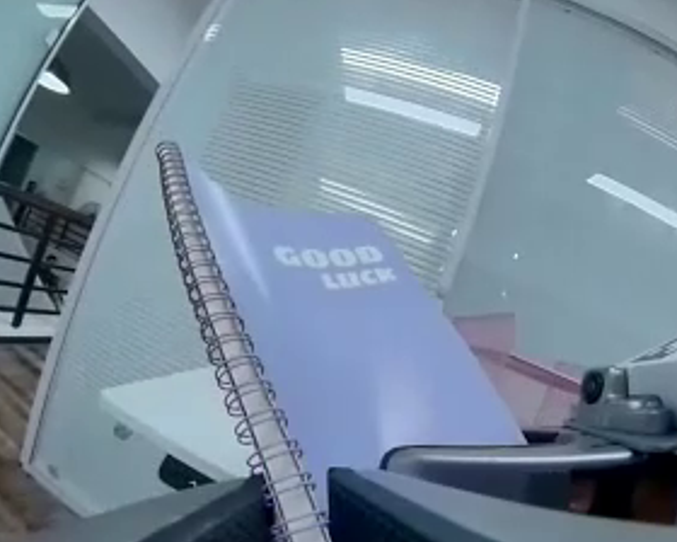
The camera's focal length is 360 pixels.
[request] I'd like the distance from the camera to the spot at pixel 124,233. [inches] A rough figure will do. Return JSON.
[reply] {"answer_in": 42}
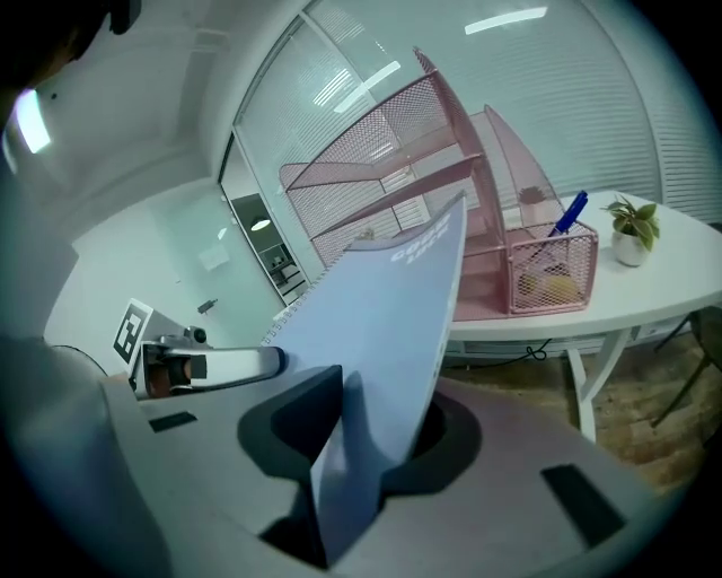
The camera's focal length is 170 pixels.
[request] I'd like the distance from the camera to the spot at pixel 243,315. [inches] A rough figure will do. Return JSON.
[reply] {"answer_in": 66}
